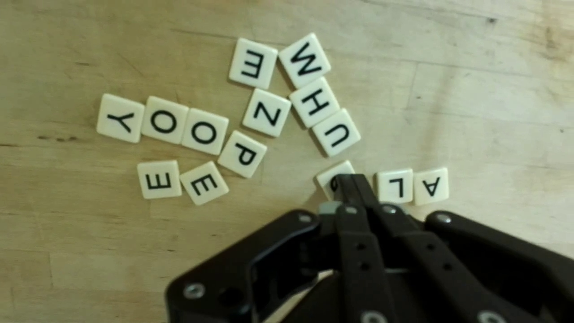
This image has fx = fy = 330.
How far from point (504, 164) is the rounded letter at (328, 179)? If something is missing from the image, reply n/a. 9.7cm.
what depth is the tile at (430, 186) at
If something is missing from the image, reply n/a. 17.8cm.
Which is nearest the camera out of point (312, 281) and point (275, 68)? Point (312, 281).
